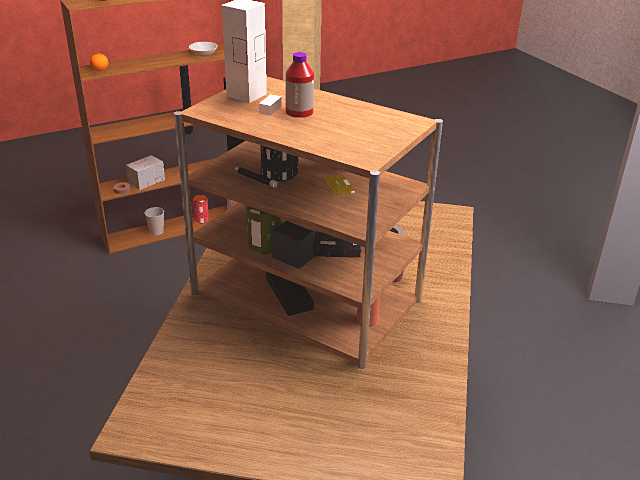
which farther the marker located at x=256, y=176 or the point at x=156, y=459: the marker located at x=256, y=176
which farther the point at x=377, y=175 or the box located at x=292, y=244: the box located at x=292, y=244
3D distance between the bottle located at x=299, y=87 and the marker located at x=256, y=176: 0.24m
